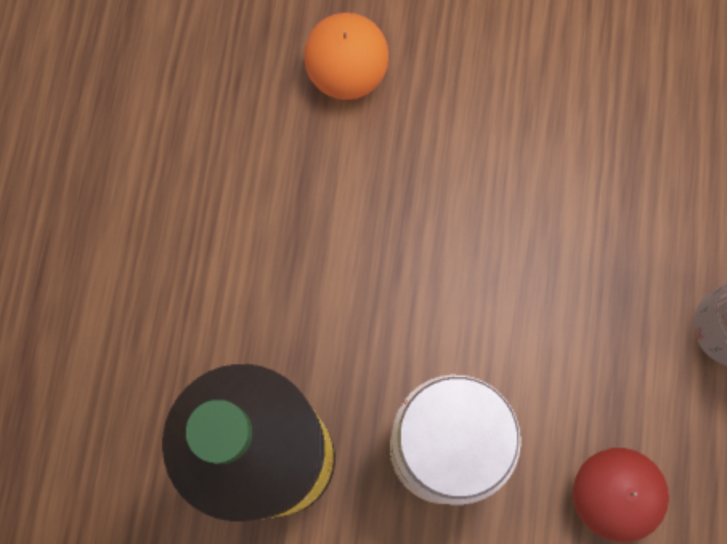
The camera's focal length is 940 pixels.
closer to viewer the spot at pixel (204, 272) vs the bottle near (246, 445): The bottle near (246, 445)
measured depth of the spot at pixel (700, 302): 0.773m
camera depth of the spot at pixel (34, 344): 0.779m
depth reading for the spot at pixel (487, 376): 0.768m
